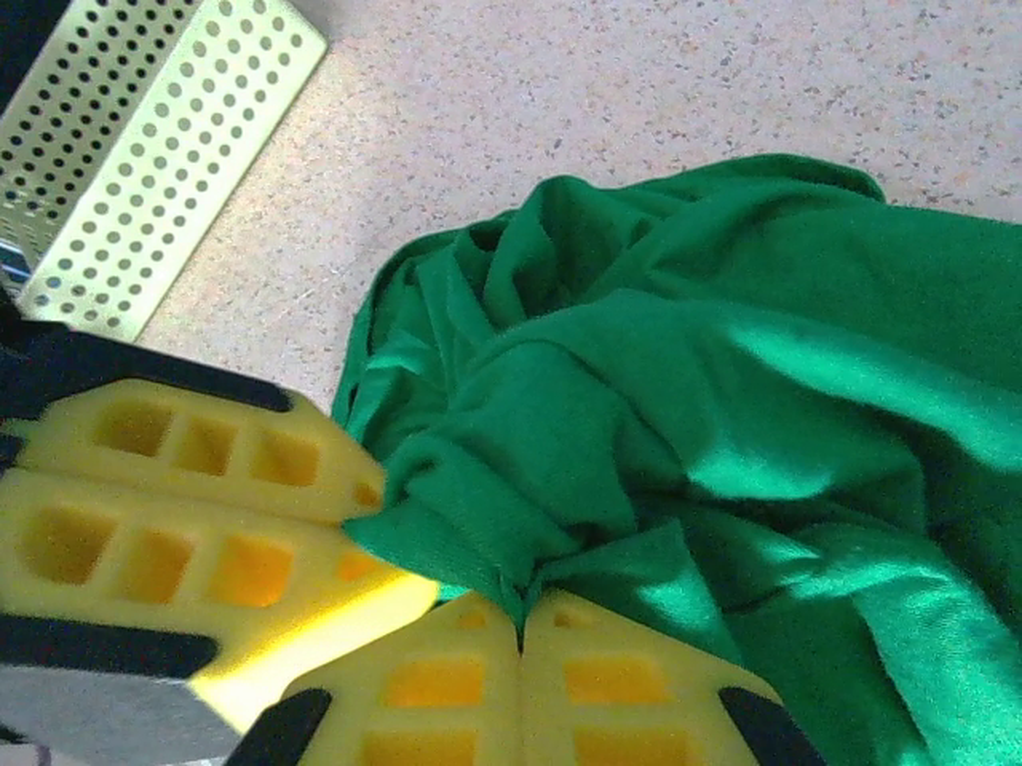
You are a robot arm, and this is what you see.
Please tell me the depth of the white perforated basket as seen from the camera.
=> The depth is 381 millimetres.
